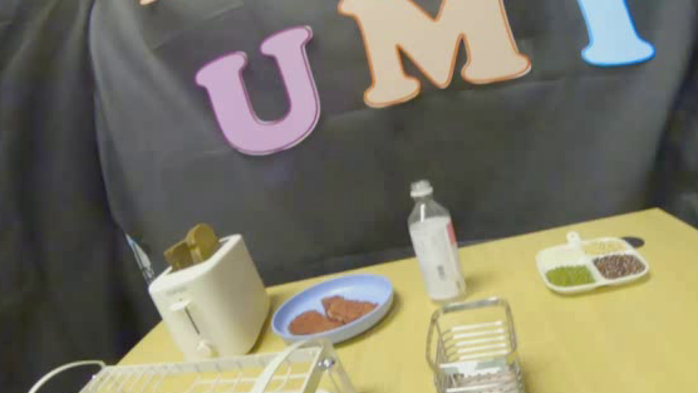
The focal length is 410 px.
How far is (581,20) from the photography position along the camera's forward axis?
0.75 meters

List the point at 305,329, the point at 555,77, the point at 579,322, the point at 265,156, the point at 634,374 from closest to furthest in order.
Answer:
1. the point at 634,374
2. the point at 579,322
3. the point at 305,329
4. the point at 555,77
5. the point at 265,156

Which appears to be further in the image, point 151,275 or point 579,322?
point 151,275

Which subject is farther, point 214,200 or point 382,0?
point 214,200

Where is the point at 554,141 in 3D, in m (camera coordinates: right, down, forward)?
(0.433, -0.155, 0.816)

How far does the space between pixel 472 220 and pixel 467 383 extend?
63.6 centimetres

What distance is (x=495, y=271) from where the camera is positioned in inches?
25.65

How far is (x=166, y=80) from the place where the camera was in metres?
1.00

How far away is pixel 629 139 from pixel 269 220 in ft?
2.86

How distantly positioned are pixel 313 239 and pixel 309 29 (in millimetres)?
575

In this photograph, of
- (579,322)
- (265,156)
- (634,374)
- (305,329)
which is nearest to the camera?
(634,374)

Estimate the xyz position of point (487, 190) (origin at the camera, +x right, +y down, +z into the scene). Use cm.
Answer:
(30.2, -2.1, 87.6)

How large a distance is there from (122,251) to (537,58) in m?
1.25

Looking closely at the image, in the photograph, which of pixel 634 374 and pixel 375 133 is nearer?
pixel 634 374

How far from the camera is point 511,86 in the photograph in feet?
2.70

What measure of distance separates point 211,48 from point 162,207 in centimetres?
49.0

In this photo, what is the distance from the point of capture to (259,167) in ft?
3.25

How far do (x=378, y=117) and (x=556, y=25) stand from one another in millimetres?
466

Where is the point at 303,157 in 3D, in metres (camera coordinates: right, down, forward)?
(-0.110, -0.105, 0.961)

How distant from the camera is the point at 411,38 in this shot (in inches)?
33.65

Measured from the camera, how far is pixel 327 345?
399mm

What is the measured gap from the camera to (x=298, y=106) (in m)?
0.94

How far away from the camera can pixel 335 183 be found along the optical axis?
956 millimetres
